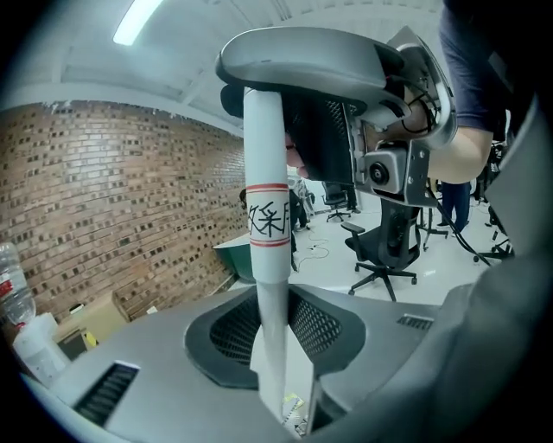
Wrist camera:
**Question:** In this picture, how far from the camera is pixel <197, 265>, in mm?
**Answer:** 1315

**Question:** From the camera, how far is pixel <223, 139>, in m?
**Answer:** 2.052

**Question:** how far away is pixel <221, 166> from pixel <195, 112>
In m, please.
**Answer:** 0.967

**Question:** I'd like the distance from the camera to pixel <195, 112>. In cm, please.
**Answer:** 152.0

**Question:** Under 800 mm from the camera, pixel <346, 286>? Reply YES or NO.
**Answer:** NO

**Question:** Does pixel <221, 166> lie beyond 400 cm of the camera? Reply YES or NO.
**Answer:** NO

